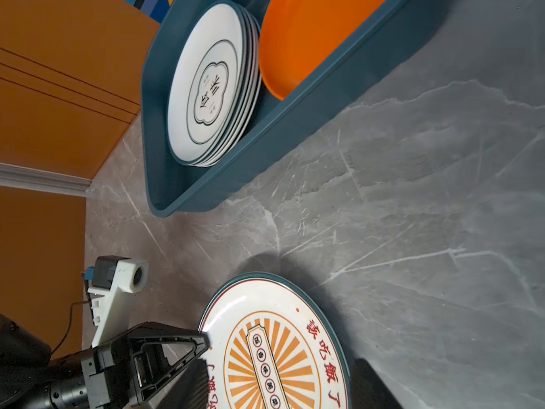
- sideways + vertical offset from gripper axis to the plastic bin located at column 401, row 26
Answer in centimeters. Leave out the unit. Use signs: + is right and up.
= +7.6, +11.0
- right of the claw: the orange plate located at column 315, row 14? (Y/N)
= Y
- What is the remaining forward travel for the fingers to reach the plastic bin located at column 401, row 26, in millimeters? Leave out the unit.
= 129
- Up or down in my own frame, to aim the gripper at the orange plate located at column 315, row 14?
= up
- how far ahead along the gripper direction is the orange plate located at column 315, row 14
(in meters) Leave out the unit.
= 0.243
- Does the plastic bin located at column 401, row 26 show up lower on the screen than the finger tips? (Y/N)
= N
